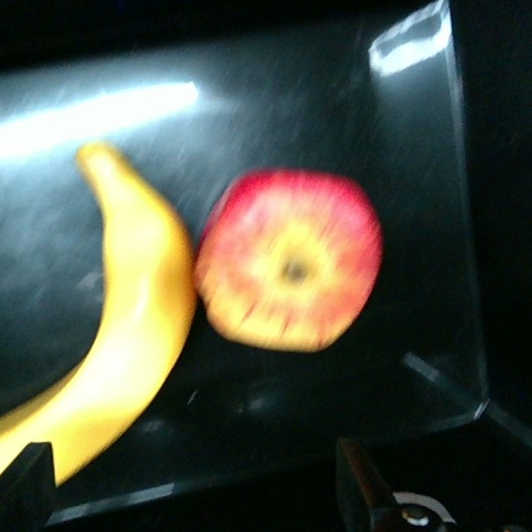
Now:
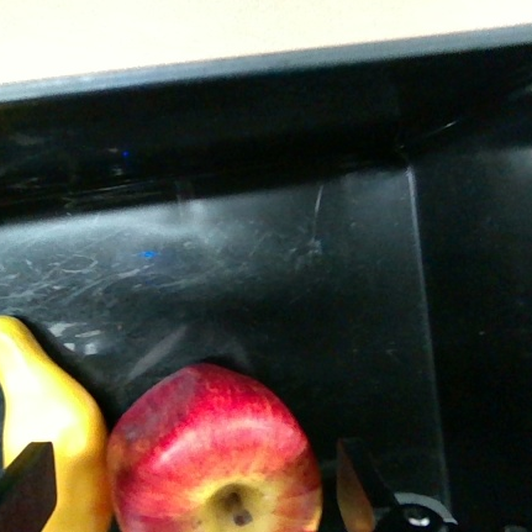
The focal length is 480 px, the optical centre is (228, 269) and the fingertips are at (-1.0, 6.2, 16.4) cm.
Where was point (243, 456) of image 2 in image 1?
[314, 221]
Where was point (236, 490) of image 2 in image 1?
[300, 268]
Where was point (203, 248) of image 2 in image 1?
[254, 79]
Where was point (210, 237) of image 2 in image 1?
[260, 68]
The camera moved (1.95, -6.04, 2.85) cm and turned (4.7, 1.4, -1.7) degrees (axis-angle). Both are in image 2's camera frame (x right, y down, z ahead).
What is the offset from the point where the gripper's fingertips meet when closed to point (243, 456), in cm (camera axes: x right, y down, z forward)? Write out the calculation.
Match in image 1: (314, 221)
Lens distortion: small
With the camera's turn undone = (314, 221) rotated by (-4.7, -1.4, 1.7) degrees = (302, 263)
Parallax in y = 263 − 456 = -193 px
Pixels from centre = 263 − 269 = -6 px
Depth = (focal length × move down − pixels from centre × move ahead) / parallax = (480 × (-6.04) − (-6) × 2.85) / (-193) = (-2899.2 − (-17.1)) / (-193) = -2882.1 / (-193) = 14.9 cm
Right of the camera = (x − centre x) × depth / focal length = (243 − 228) × 14.9 / 480 = 0.5 cm
Down from the camera = (y − centre y) × depth / focal length = (456 − 269) × 14.9 / 480 = 5.8 cm
From the fingertips = (right, down, depth) − fingertips = (0.5, 5.8, 14.9) − (-1.0, 6.2, 16.4) = (1.5, -0.4, -1.5) cm
Would the fingertips close on that exact spot? yes
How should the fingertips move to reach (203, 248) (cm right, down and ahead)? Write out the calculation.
Match in image 1: (254, 79)
Lens distortion: small
With the camera's turn undone = (254, 79) rotated by (-4.7, -1.4, 1.7) degrees = (247, 124)
Parallax in y = 124 − 248 = -124 px
Pixels from centre = 124 − 269 = -145 px
Depth = (focal length × move down − pixels from centre × move ahead) / parallax = (480 × (-6.04) − (-145) × 2.85) / (-124) = (-2899.2 − (-413.25)) / (-124) = -2485.95 / (-124) = 20.0 cm
Right of the camera = (x − centre x) × depth / focal length = (203 − 228) × 20.0 / 480 = -1.0 cm
Down from the camera = (y − centre y) × depth / focal length = (248 − 269) × 20.0 / 480 = -0.9 cm
From the fingertips = (right, down, depth) − fingertips = (-1.0, -0.9, 20.0) − (-1.0, 6.2, 16.4) = (0.0, -7.1, 3.6) cm
Would the fingertips close on that exact spot? no
